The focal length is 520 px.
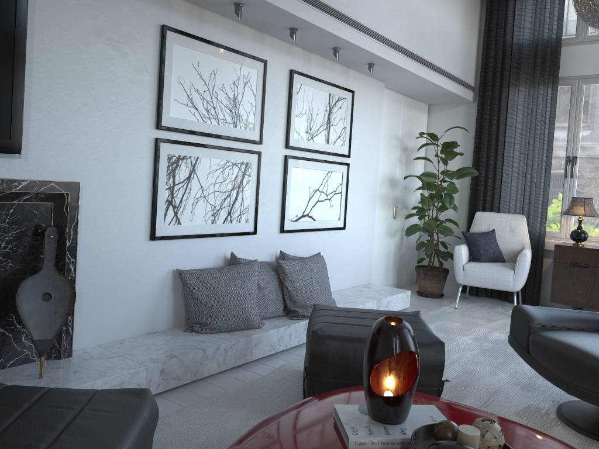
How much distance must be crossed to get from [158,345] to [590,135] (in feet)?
13.3

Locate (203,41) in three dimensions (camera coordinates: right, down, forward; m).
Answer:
(-0.52, -0.88, 2.80)

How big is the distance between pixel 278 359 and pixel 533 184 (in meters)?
3.10

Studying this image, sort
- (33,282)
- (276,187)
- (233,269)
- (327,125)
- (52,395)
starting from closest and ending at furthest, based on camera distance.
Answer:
(52,395)
(33,282)
(233,269)
(276,187)
(327,125)

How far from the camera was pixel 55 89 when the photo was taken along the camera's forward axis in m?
2.20

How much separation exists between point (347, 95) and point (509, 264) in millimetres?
2036

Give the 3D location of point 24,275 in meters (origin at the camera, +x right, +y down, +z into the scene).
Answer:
(-1.13, 0.29, 2.12)

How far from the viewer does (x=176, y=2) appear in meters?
2.67

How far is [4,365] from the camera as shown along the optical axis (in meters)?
2.08

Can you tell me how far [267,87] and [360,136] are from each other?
1.17 metres

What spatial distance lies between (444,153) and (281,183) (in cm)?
200

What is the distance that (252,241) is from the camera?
326cm

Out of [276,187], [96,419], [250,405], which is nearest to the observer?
[96,419]

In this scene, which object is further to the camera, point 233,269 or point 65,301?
point 233,269

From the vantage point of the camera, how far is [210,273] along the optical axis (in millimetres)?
2824

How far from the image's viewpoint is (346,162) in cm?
406

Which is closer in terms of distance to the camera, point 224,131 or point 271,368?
point 271,368

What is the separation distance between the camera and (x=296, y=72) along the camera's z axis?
136 inches

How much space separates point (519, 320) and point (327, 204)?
5.62 feet

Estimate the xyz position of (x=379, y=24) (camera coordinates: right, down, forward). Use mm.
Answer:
(546, -1229, 3547)

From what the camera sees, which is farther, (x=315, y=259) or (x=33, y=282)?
(x=315, y=259)

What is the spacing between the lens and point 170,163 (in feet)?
8.82

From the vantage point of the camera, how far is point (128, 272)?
256 centimetres
